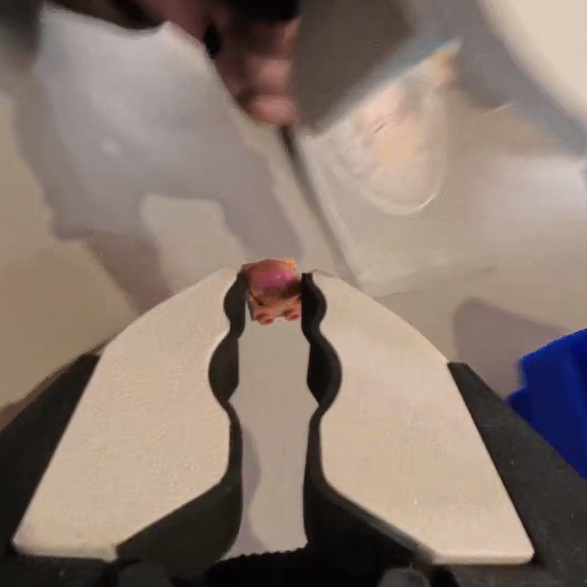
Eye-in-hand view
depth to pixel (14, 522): 6.3 cm
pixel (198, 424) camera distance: 8.0 cm
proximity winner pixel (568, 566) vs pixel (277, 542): pixel (568, 566)
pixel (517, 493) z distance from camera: 7.2 cm
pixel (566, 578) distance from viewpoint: 6.2 cm
